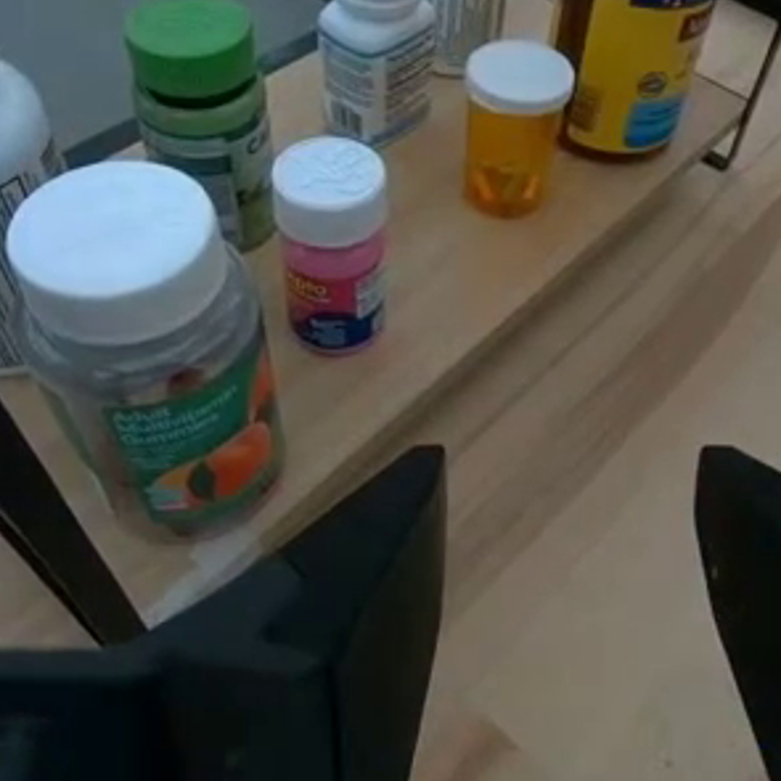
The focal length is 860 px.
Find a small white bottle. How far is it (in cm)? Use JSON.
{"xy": [379, 17], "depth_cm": 37.1}
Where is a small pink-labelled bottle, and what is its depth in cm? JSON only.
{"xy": [326, 173], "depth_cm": 28.8}
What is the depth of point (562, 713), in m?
0.31
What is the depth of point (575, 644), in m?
0.32
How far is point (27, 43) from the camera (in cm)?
185.7
